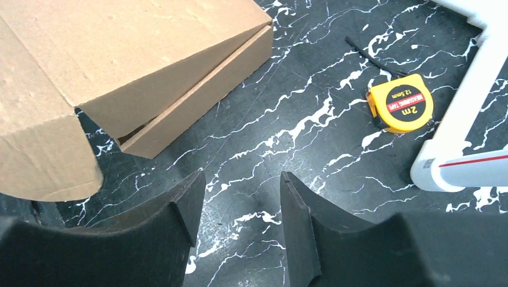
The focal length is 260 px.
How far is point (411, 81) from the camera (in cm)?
26.9
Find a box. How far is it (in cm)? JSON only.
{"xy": [115, 58], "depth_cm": 18.0}
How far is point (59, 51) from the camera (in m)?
0.170
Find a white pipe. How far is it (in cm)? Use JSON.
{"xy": [441, 149], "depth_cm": 25.1}
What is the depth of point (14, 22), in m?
0.170
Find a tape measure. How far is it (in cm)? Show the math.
Position in the image: (399, 98)
Edges: (393, 80), (410, 131)
Apparent size = sqrt((410 - 393)^2 + (131 - 80)^2) = 54 px
True size: about 5.6 cm
Depth = focal length * true size / apparent size = 260 * 5.6 / 54 = 27.0 cm
